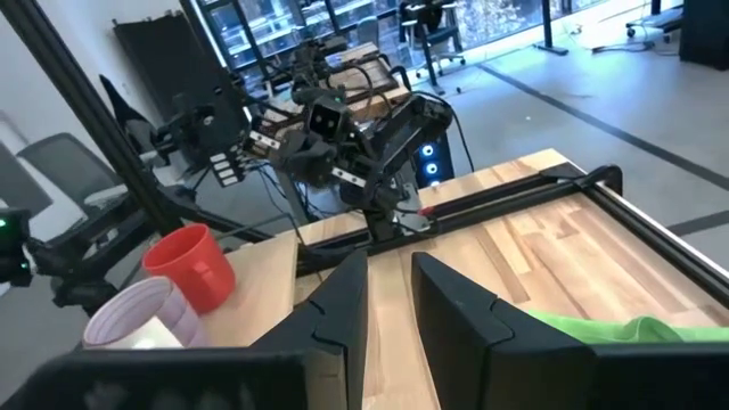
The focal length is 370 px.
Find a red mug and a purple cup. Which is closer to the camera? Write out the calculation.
Red mug: pixel (186, 257), depth ≈ 42.7 cm
Purple cup: pixel (142, 306), depth ≈ 38.2 cm
Compare the depths: 38.2 < 42.7
Closer: purple cup
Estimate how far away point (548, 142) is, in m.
2.681
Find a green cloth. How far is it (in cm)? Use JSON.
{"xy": [644, 330], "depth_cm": 38.8}
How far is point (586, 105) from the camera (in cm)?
299.0
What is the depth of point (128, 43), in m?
3.610
